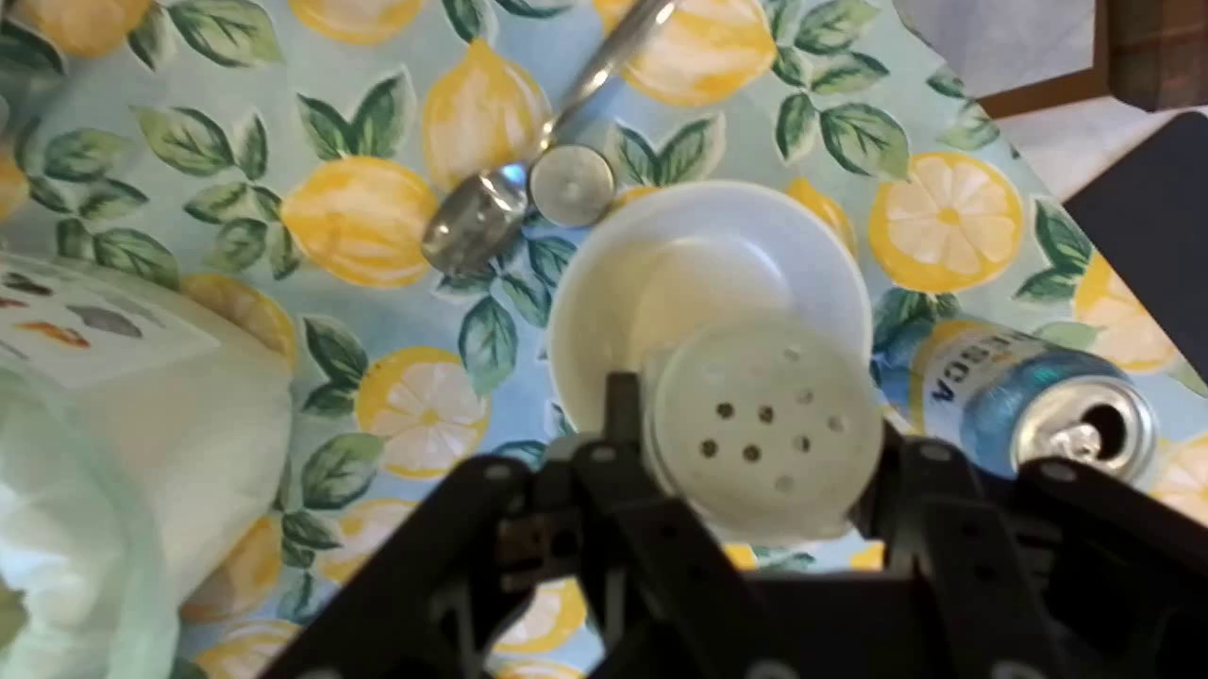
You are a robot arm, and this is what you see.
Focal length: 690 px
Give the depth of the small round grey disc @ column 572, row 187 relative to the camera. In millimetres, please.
353mm.
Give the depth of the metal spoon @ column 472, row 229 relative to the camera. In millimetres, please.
348mm.
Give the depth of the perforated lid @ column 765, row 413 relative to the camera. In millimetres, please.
117mm.
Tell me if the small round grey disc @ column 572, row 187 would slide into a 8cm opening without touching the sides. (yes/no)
Yes.
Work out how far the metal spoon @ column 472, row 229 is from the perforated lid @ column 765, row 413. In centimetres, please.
25.9cm.
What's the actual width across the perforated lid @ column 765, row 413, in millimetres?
39mm.
